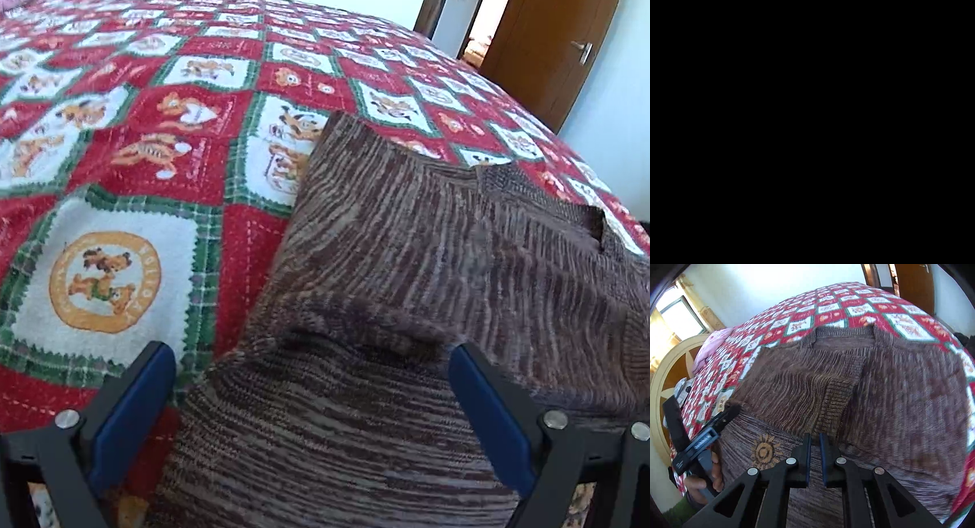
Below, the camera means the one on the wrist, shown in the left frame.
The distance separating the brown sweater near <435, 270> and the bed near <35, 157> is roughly 248 millimetres.
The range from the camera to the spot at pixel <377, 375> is 121 millimetres.
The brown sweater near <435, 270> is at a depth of 165 millimetres.
